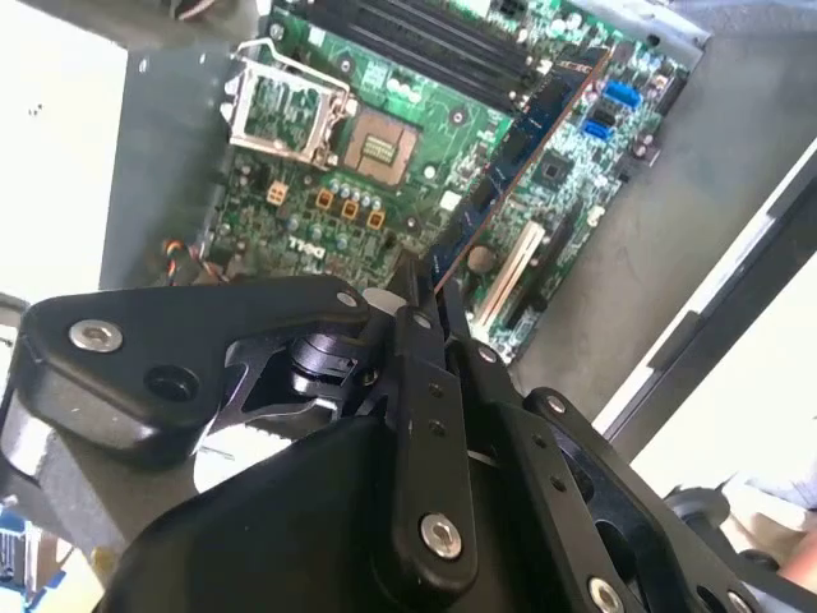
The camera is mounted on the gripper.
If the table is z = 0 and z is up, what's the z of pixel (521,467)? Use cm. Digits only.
12.8
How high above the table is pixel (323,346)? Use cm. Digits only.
9.5
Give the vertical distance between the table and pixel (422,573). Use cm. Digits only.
15.2
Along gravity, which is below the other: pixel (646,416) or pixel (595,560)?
pixel (646,416)
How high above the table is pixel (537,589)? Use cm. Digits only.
14.6
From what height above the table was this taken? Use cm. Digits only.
18.8
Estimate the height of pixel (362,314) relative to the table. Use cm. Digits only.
8.7
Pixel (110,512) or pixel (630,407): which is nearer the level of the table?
pixel (630,407)
